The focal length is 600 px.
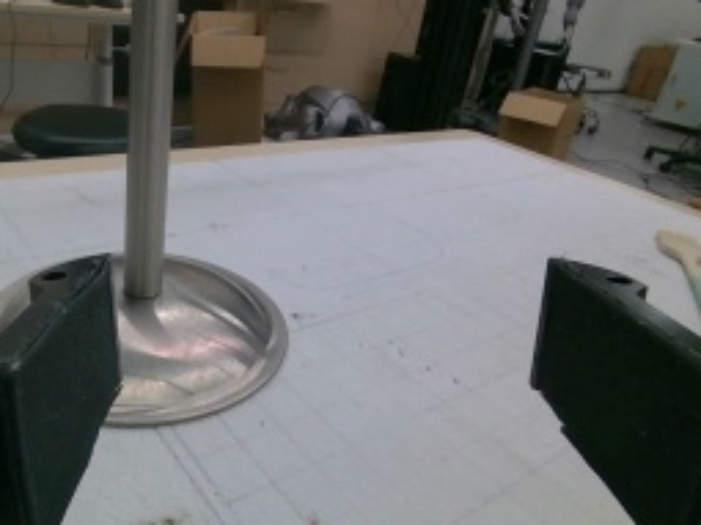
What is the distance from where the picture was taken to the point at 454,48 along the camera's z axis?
151.7 cm

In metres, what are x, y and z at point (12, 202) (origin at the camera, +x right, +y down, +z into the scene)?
(-0.234, -0.042, 0.385)

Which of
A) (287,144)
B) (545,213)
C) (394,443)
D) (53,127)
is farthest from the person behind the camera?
(53,127)

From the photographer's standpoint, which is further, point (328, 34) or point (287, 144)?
point (328, 34)

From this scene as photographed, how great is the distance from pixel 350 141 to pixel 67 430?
0.625 m

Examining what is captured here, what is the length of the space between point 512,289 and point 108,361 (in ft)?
1.149

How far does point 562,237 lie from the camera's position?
0.517m

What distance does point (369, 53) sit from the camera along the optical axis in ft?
10.494

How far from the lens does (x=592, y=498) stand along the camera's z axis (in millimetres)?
248

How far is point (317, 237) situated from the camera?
422mm

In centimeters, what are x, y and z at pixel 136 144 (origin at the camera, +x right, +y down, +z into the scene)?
(-9.1, -5.0, 24.2)

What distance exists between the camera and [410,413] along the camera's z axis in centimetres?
27.1

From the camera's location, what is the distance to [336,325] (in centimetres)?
32.5

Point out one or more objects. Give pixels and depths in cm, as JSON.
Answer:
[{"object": "spatula blade", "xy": [685, 254], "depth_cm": 52.8}]

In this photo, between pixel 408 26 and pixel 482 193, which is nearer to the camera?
pixel 482 193

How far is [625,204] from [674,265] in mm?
144

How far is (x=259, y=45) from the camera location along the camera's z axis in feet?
6.951
